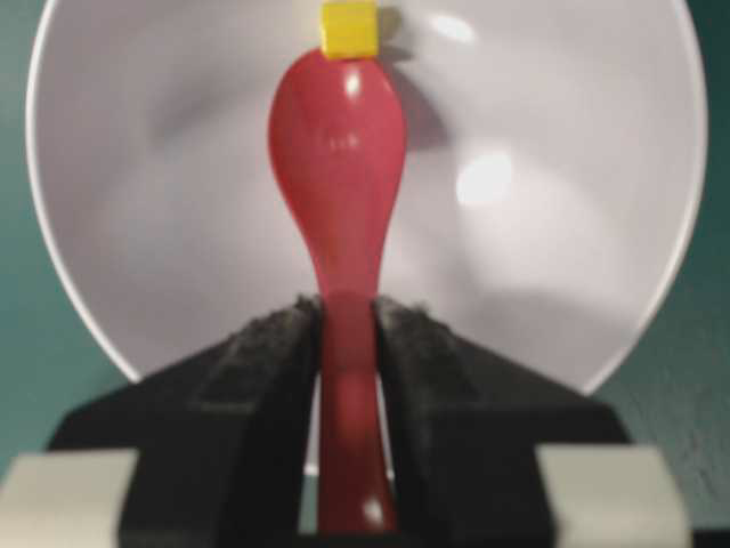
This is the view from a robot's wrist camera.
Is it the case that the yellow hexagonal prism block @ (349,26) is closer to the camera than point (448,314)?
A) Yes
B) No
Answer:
A)
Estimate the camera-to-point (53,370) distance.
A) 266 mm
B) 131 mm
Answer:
A)
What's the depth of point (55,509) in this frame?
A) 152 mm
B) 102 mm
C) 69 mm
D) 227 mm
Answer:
C)
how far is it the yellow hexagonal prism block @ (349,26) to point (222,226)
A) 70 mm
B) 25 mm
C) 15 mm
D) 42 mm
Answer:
A)
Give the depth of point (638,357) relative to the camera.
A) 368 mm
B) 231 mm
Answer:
B)
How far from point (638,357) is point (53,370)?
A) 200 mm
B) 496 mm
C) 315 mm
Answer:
A)
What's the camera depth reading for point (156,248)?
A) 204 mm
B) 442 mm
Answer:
A)
